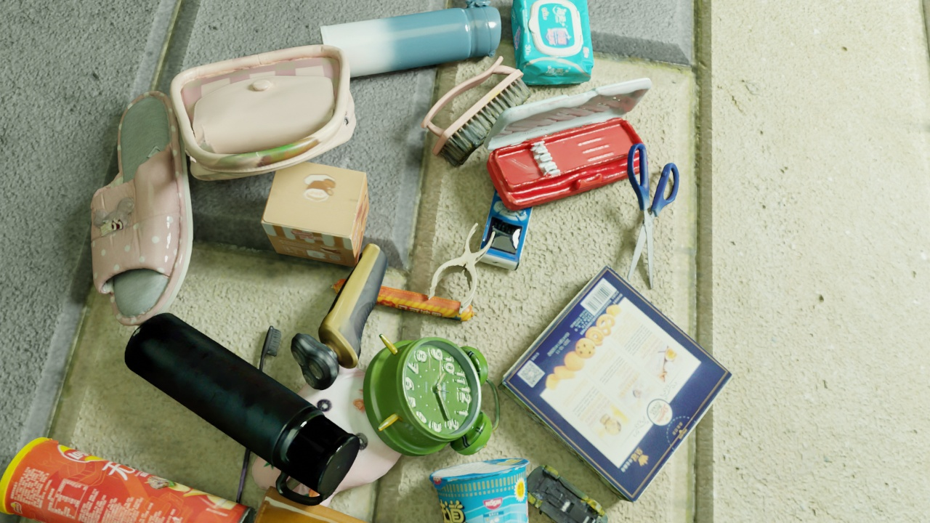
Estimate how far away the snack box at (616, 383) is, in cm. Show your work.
Edge pixels: (548, 325), (682, 443)
True size parallel to the image plane: about 19.2 cm
Size in the image = sqrt((682 - 548)^2 + (443 - 325)^2) = 179 px
Focal length: about 670 px
Distance = focal length * true size / size in the image = 670 * 19.2 / 179 = 71.9 cm
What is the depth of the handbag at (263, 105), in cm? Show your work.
Edge pixels: (179, 129), (352, 95)
True size parallel to the image plane: about 18.1 cm
Size in the image = sqrt((352 - 179)^2 + (129 - 95)^2) = 176 px
Distance = focal length * true size / size in the image = 670 * 18.1 / 176 = 68.9 cm
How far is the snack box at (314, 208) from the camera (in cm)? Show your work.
Edge pixels: (266, 202), (366, 221)
True size parallel to the image plane: about 11.0 cm
Size in the image = sqrt((366 - 266)^2 + (221 - 202)^2) = 102 px
Distance = focal length * true size / size in the image = 670 * 11.0 / 102 = 72.3 cm
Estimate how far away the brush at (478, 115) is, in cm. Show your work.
Edge pixels: (517, 69), (433, 154)
True size parallel to the image plane: about 14.3 cm
Size in the image = sqrt((517 - 433)^2 + (154 - 69)^2) = 120 px
Distance = focal length * true size / size in the image = 670 * 14.3 / 120 = 79.8 cm
